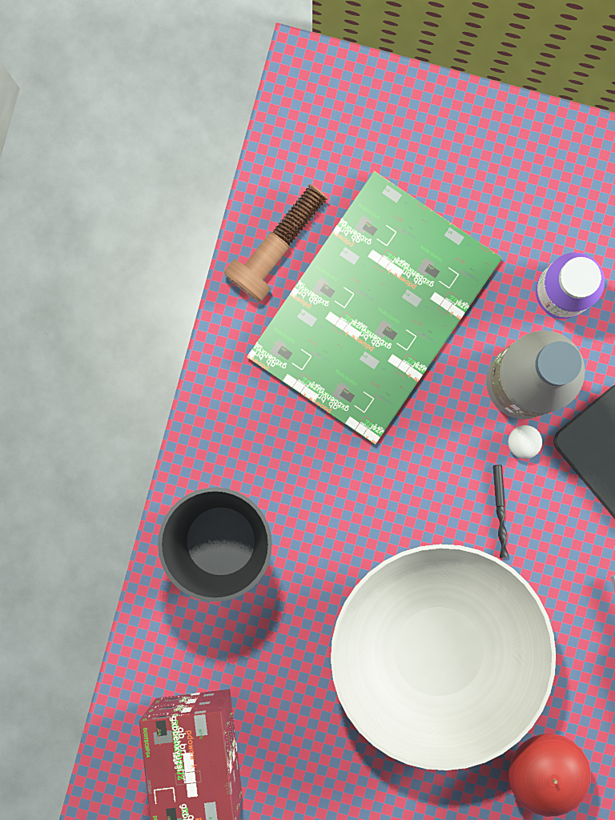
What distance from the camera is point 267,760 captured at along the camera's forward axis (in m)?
1.59

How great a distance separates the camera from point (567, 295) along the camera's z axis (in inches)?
59.92

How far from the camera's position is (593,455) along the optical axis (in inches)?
62.87

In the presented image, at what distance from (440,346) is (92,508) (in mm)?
832

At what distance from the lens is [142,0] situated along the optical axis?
7.733 ft

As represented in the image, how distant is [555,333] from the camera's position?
1.47m

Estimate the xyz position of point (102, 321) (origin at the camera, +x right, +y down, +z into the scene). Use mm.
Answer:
(-239, -103, 2341)

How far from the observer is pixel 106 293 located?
2343 millimetres

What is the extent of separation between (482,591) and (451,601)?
0.091 ft

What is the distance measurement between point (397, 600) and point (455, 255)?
278 millimetres

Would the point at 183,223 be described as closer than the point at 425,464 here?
No

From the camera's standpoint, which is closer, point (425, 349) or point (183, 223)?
point (425, 349)

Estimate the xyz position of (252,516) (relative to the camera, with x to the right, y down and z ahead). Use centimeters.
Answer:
(-4.2, 8.2, 154.3)

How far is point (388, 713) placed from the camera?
1.58 metres

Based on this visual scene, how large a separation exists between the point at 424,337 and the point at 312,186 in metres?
0.15

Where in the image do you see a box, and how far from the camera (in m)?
(191, 757), 1.432 m

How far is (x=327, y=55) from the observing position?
1619mm
